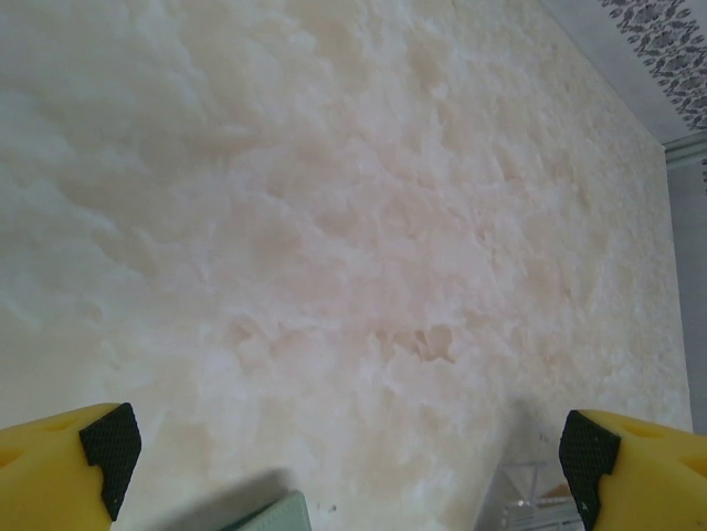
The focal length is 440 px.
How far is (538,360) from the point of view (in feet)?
1.287

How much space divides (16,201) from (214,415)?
0.122 metres

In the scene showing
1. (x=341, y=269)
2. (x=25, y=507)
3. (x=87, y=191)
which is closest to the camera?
(x=25, y=507)

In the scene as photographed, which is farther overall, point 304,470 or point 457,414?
point 457,414

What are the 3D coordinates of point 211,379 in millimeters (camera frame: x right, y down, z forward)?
(-64, 52, 205)

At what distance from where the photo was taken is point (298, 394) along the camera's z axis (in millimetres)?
234

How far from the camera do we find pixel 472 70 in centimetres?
39.4

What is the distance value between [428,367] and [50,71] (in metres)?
0.264

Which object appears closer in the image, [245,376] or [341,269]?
[245,376]

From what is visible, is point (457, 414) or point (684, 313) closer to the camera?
point (457, 414)

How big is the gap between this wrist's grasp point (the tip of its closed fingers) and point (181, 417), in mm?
129

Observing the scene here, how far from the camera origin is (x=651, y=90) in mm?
671

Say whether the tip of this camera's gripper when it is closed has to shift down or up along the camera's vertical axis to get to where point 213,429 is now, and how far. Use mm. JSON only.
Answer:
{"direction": "down", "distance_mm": 41}

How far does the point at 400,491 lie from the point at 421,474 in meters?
0.021

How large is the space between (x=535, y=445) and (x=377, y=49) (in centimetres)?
34.5

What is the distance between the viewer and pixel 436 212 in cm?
33.1

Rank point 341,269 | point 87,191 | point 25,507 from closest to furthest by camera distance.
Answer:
point 25,507 < point 87,191 < point 341,269

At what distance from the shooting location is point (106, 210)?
0.615 feet

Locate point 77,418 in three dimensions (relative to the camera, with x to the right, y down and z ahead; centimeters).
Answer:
(-5.1, 2.8, 8.2)

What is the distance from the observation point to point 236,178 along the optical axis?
0.753 feet

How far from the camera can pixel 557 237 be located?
45.0 cm

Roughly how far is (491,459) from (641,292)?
0.405 metres

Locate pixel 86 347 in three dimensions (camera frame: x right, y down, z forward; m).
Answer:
(-0.105, 0.032, 0.175)

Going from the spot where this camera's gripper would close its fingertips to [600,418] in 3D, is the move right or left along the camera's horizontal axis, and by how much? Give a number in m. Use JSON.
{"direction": "right", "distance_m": 0.048}

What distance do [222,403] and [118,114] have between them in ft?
0.465

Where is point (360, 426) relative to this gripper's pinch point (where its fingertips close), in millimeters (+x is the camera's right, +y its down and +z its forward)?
(8, 59, 163)

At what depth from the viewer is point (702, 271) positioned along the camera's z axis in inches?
28.56
